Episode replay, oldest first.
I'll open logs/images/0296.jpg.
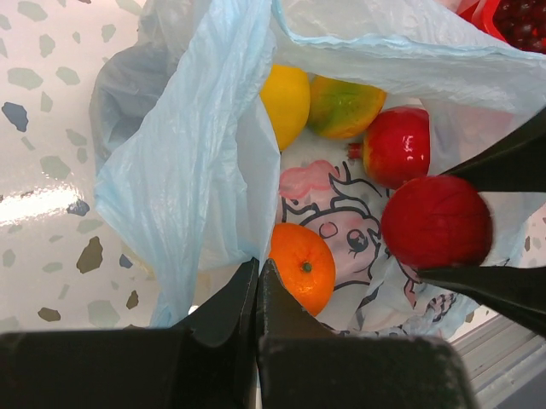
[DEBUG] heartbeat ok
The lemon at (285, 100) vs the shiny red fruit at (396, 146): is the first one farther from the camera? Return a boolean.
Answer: False
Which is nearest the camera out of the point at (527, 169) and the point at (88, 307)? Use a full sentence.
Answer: Out of the point at (527, 169) and the point at (88, 307), closest to the camera is the point at (527, 169).
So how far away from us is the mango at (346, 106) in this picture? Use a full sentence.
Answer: The mango at (346, 106) has a depth from the camera of 26.6 cm.
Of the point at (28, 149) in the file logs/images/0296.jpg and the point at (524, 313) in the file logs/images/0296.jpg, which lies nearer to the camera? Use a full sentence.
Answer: Comparing the point at (28, 149) in the file logs/images/0296.jpg with the point at (524, 313) in the file logs/images/0296.jpg, the nearer to the camera is the point at (524, 313) in the file logs/images/0296.jpg.
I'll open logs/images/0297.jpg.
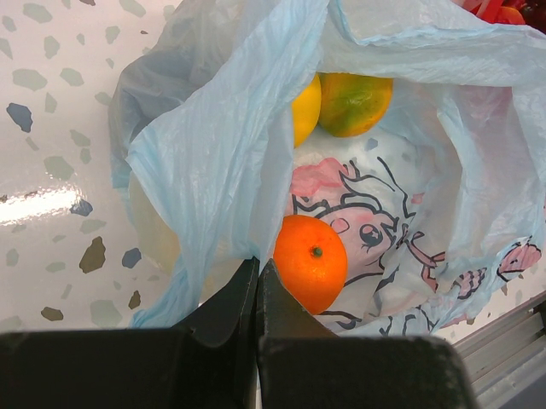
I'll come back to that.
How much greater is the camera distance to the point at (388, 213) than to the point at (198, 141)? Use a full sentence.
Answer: From the viewpoint, the point at (388, 213) is farther than the point at (198, 141) by approximately 20.8 cm.
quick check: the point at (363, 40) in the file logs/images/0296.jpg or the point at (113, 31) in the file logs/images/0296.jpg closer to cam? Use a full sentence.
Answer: Between the point at (363, 40) in the file logs/images/0296.jpg and the point at (113, 31) in the file logs/images/0296.jpg, the lens is nearest to the point at (363, 40) in the file logs/images/0296.jpg.
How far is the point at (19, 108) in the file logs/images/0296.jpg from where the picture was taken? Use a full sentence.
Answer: The point at (19, 108) in the file logs/images/0296.jpg sits 22.7 cm from the camera.
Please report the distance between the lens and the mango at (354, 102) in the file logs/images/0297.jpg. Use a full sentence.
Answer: The photo places the mango at (354, 102) in the file logs/images/0297.jpg at a depth of 26.2 cm.
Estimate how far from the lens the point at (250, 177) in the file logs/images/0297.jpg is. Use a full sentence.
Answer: The z-distance from the camera to the point at (250, 177) in the file logs/images/0297.jpg is 12.6 cm.
